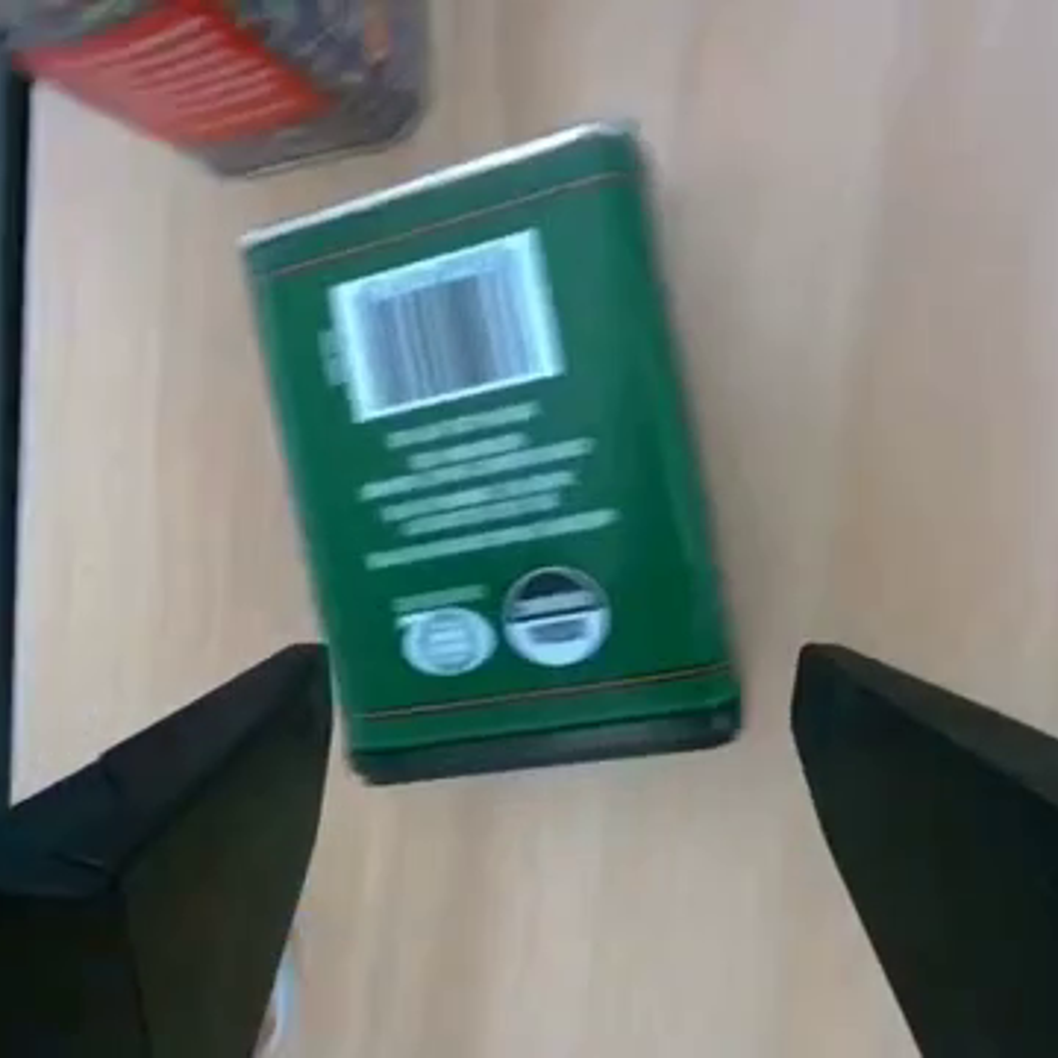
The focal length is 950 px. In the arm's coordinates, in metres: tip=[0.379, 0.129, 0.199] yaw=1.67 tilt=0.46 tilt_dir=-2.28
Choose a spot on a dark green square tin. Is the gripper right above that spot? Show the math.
Dark green square tin: pixel (489, 442)
Spot straight below the gripper: (588, 679)
Offset right in the picture ≈ -0.013 m
Offset up in the picture ≈ 0.031 m
Picture right, in the arm's axes = (cos(yaw), sin(yaw)) = (cos(1.67), sin(1.67)) = (-0.099, 0.995)
Picture up, in the arm's axes = (-sin(yaw), cos(yaw)) = (-0.995, -0.099)
Move = offset right × picture right + offset up × picture up = -0.013 × (-0.099, 0.995) + 0.031 × (-0.995, -0.099) = (-0.030, -0.016) m
Target = tip + move = (0.379, 0.129) + (-0.030, -0.016) = (0.349, 0.113) m
Length of the move = √((-0.030)² + (-0.016)²) = 0.034 m
Lined up (within 0.02 m)? 0.034 ≥ 0.02, so no
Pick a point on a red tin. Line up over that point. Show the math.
Red tin: pixel (224, 69)
Spot straight below the gripper: (588, 679)
Offset right in the picture ≈ -0.044 m
Offset up in the picture ≈ 0.081 m
Picture right, in the arm's axes = (cos(yaw), sin(yaw)) = (cos(1.67), sin(1.67)) = (-0.099, 0.995)
Picture up, in the arm's axes = (-sin(yaw), cos(yaw)) = (-0.995, -0.099)
Move = offset right × picture right + offset up × picture up = -0.044 × (-0.099, 0.995) + 0.081 × (-0.995, -0.099) = (-0.076, -0.052) m
Target = tip + move = (0.379, 0.129) + (-0.076, -0.052) = (0.303, 0.077) m
Length of the move = √((-0.076)² + (-0.052)²) = 0.092 m
Already lined up (within 0.02 m)? 0.092 ≥ 0.02, so no
